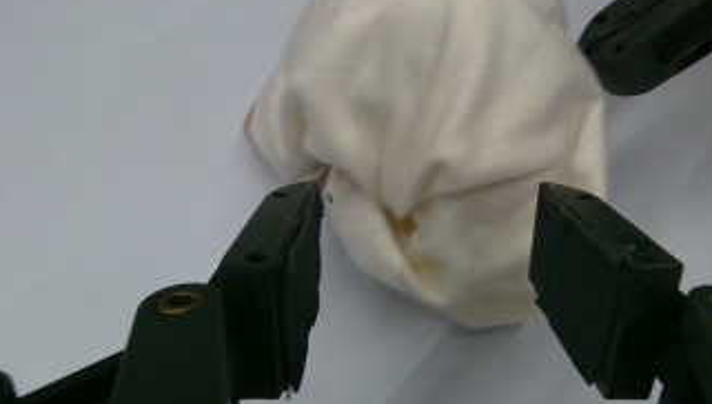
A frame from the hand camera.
distance from camera to the surface at (420,376)? In millimetres, please. Format: JSON
Answer: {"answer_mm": 135}
Need the farther of the surface at (58,81) and the surface at (194,196) from the camera. Format: JSON
Answer: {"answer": "surface at (58,81)"}
Please compare the surface at (118,265) and the surface at (158,83) and say which is nearer to the camera. Format: JSON
Answer: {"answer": "surface at (118,265)"}
closer one? the surface at (98,67) / the surface at (45,200)
Format: JSON
Answer: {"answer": "surface at (45,200)"}
Not the pixel distance, the real one: how far is the surface at (45,200) from the surface at (420,376)? In millimetres, please. Format: JSON
Answer: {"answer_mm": 162}
